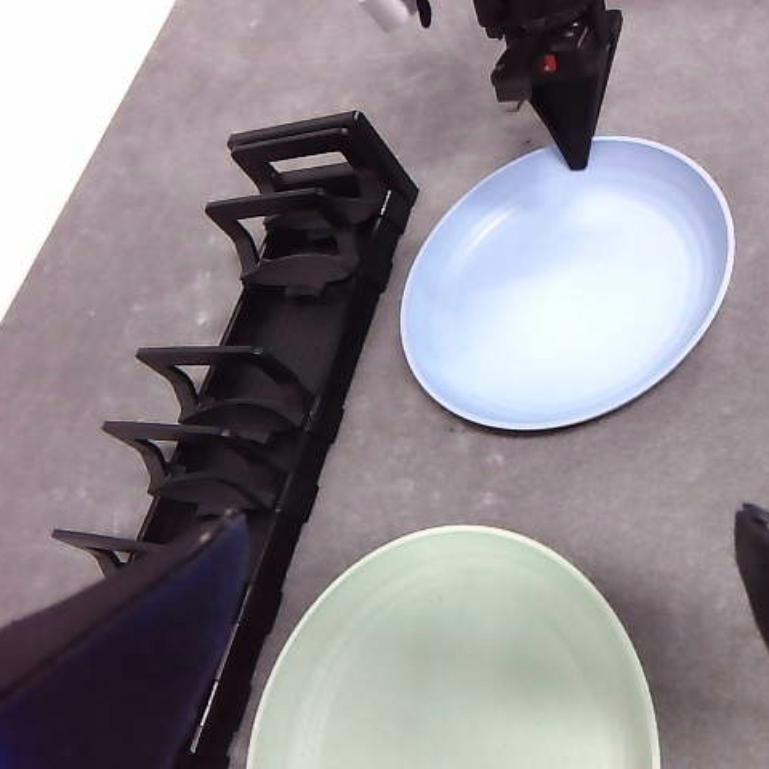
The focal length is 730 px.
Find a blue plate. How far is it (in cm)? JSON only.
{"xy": [564, 287], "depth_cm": 43.3}
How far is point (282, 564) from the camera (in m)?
0.418
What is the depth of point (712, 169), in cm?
43.0
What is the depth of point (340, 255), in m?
0.488
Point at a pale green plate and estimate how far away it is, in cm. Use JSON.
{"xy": [460, 649], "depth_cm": 35.4}
